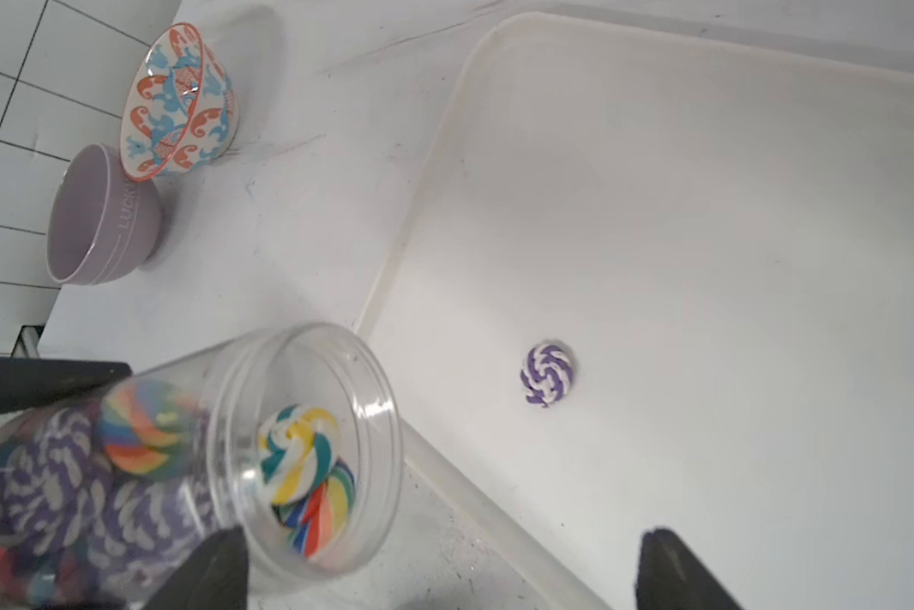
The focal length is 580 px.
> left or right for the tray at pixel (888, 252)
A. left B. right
B.
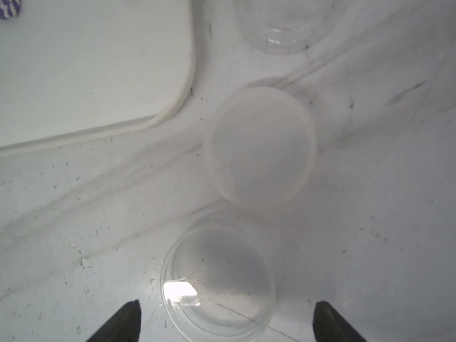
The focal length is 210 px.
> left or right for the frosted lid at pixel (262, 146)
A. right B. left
A.
